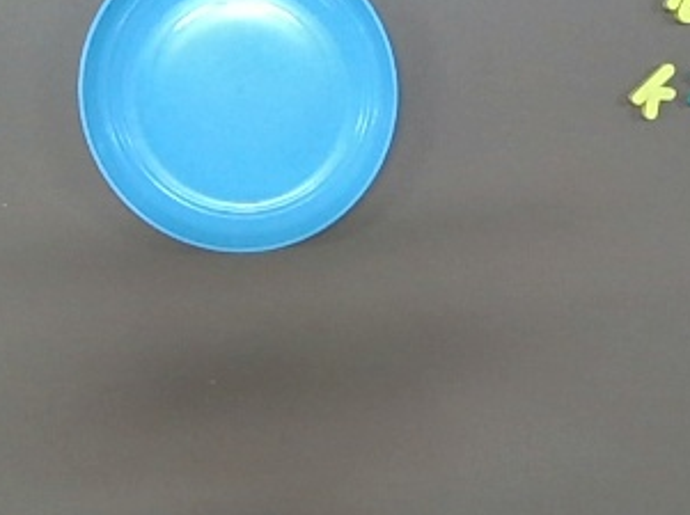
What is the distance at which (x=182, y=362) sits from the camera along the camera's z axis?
0.619 metres

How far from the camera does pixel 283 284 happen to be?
609mm

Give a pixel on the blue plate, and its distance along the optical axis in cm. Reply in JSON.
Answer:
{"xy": [241, 92], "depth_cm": 56.6}

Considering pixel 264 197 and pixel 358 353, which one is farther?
pixel 358 353

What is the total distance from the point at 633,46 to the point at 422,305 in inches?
8.63

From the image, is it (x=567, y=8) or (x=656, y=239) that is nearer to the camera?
(x=567, y=8)

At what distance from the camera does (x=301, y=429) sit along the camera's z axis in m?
0.637

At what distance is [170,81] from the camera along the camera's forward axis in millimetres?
561

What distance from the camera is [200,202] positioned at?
1.901 ft

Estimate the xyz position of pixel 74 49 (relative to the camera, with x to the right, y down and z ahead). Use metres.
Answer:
(-0.173, -0.133, 0.559)

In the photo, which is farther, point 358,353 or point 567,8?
point 358,353

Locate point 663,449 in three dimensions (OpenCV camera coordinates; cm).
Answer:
(23.2, 14.1, 65.9)

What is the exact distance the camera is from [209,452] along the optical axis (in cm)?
63.7

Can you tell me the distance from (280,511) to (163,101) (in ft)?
1.011

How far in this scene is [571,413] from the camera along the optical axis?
0.647 meters

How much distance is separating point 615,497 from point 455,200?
0.853ft

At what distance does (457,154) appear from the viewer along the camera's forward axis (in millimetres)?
593

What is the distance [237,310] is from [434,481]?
194 millimetres
